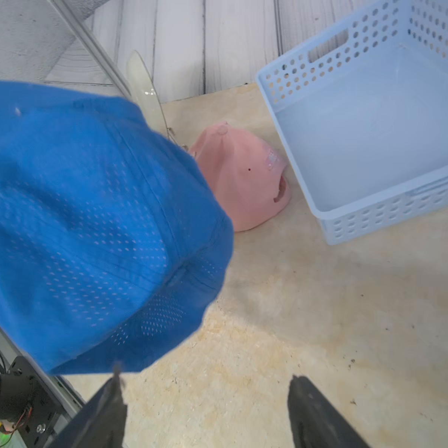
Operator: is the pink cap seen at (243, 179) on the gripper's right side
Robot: yep
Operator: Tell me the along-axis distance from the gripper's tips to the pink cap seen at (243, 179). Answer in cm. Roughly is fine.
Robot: 29 centimeters
